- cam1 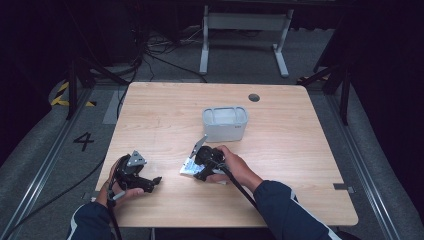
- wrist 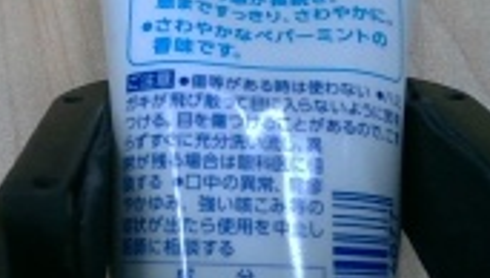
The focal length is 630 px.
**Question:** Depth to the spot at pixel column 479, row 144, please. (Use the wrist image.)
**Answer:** Looking through the camera, the spot at pixel column 479, row 144 is about 7.6 centimetres away.

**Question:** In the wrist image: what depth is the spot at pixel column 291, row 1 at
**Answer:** The image puts the spot at pixel column 291, row 1 at a depth of 8.2 centimetres.

